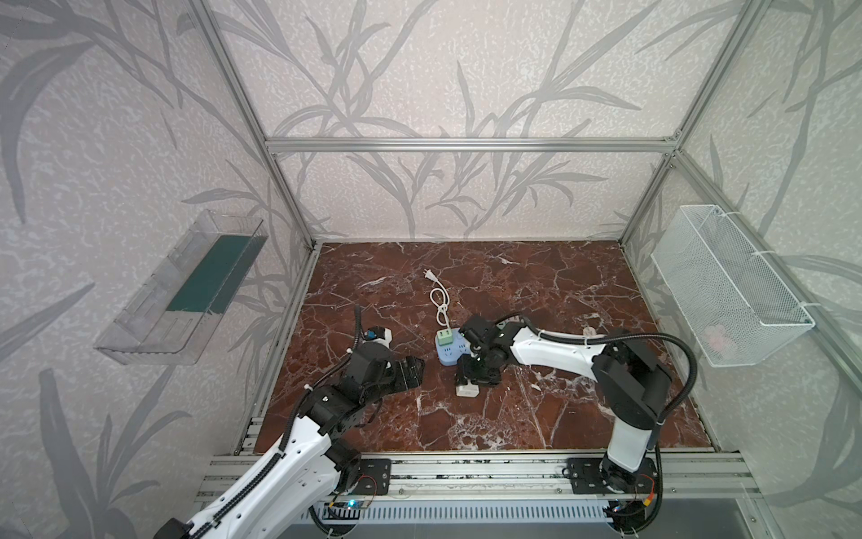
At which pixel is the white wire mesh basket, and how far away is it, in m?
(749, 321), 0.615 m
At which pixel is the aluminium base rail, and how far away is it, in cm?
(413, 478), 76.7 cm
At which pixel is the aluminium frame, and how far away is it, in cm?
(538, 476), 76.8 cm
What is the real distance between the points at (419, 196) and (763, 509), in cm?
118.9
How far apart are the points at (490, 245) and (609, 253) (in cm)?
43.7
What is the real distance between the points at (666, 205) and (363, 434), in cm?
112.1
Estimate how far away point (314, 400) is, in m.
0.550
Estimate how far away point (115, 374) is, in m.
0.563
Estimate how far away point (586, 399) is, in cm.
87.3
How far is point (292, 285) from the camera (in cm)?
117.4
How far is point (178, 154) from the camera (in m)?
0.691
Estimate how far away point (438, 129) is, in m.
0.956
